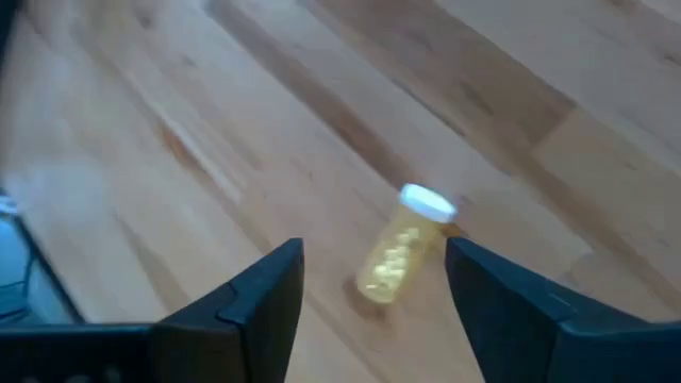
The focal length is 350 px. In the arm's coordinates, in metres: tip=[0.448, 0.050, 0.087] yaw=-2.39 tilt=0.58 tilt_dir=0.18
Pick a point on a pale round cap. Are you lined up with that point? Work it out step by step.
Pale round cap: at (419, 198)
Where the gripper would land: (437, 221)
Offset right in the picture: about -0.010 m
Offset up in the picture: about 0.012 m
Picture right, in the arm's axes = (cos(yaw), sin(yaw)) = (cos(-2.39), sin(-2.39)) = (-0.731, -0.683)
Picture up, in the arm's axes = (-sin(yaw), cos(yaw)) = (0.683, -0.731)
Move = offset right * picture right + offset up * picture up = -0.010 * (-0.731, -0.683) + 0.012 * (0.683, -0.731) = (0.016, -0.002) m
New position = tip + move = (0.448, 0.050) + (0.016, -0.002) = (0.464, 0.048) m
Distance to move = sqrt(0.016^2 + (-0.002)^2) = 0.016 m
Lined up (within 0.02 m)? 0.016 < 0.02, so yes
